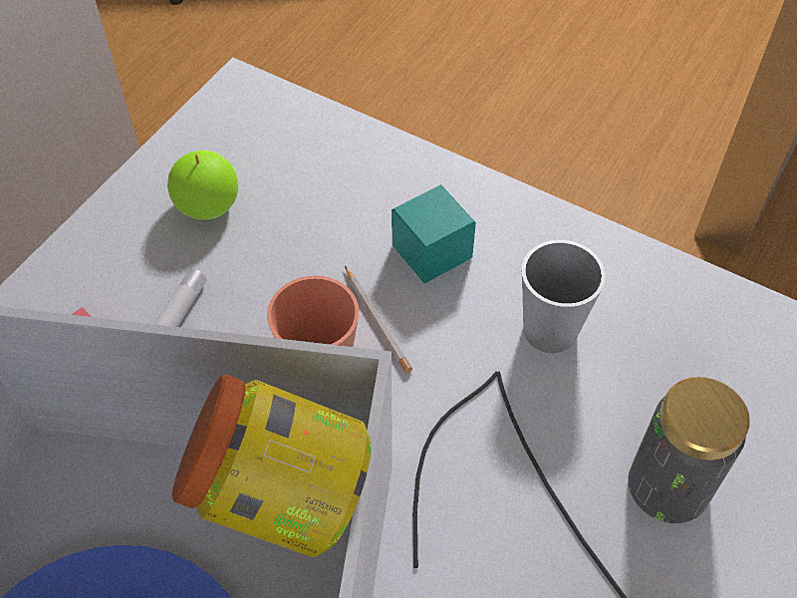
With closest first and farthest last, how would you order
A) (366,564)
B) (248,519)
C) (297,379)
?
(248,519) < (366,564) < (297,379)

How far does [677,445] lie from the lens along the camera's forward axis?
68.3cm

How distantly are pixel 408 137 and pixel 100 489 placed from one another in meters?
0.45

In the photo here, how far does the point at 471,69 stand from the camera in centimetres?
196.8

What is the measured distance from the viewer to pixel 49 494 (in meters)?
0.78

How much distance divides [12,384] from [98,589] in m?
0.17

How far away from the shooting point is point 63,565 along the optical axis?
72.7 cm

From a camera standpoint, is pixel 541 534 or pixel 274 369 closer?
pixel 274 369

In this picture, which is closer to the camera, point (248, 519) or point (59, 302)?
point (248, 519)

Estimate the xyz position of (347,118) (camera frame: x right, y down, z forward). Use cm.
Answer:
(-5.2, -18.3, 101.9)

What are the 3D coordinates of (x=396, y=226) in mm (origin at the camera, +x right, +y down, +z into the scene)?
(-2, -64, 893)

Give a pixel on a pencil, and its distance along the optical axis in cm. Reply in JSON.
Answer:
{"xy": [380, 323], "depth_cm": 86.7}

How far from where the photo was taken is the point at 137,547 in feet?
2.41

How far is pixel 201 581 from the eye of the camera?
0.72 m

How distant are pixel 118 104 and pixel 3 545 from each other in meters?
0.67

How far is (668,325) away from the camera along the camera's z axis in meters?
0.88

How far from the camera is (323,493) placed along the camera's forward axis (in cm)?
57.2

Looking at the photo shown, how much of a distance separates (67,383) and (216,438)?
0.23 m
